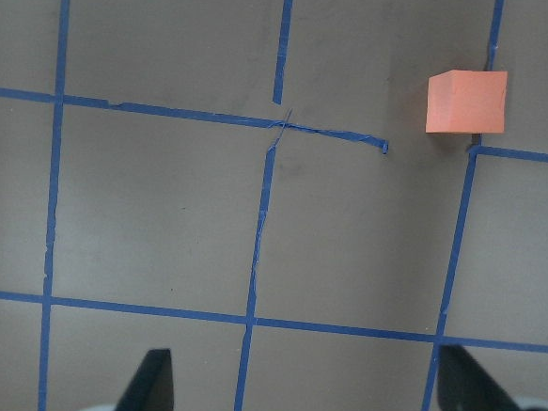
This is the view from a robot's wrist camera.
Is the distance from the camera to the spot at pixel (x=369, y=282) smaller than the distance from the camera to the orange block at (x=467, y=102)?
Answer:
no
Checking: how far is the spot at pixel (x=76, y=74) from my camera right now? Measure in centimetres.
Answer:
47.9 centimetres
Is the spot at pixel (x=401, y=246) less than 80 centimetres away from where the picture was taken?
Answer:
yes
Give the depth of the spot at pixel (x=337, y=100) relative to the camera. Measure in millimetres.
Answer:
496 millimetres
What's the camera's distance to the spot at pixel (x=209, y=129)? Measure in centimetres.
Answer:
49.4 centimetres
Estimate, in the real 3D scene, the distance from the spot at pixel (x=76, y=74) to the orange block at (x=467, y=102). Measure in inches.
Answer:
16.5 inches
